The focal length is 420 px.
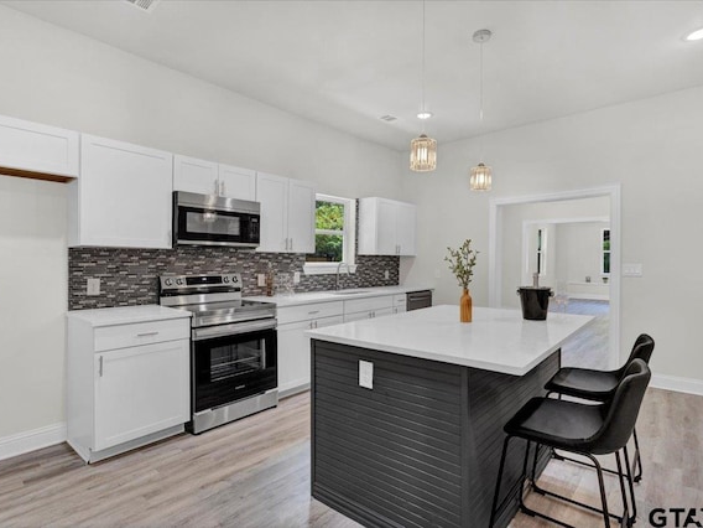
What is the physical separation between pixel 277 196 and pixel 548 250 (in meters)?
10.4

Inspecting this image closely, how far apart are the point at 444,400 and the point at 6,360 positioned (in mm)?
2897

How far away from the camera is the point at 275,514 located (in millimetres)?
2145

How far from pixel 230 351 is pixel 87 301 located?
43.8 inches

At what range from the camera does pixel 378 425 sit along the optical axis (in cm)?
201

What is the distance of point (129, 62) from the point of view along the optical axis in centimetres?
339

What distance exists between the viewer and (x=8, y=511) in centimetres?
220

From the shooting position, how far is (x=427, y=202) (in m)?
6.15

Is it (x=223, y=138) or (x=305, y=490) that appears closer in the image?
(x=305, y=490)

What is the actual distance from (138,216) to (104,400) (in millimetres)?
1302

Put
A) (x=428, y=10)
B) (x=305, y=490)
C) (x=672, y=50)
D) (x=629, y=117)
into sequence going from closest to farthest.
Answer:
(x=305, y=490) < (x=428, y=10) < (x=672, y=50) < (x=629, y=117)

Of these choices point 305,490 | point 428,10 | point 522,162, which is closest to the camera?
point 305,490

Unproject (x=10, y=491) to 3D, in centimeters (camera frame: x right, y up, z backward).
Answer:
(-193, -128, -239)

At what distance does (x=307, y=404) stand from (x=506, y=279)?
240 inches

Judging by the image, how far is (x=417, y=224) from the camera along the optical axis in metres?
6.26

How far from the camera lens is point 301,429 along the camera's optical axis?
3.24 metres

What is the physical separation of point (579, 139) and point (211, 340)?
445cm

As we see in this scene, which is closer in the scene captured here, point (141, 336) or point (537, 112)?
point (141, 336)

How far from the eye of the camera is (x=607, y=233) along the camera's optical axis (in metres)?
12.0

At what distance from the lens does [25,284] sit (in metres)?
2.89

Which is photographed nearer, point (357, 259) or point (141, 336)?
point (141, 336)

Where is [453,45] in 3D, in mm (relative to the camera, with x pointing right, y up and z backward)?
(794, 1697, -3233)

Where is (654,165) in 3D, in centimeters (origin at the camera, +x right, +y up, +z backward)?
(312, 101, -425)
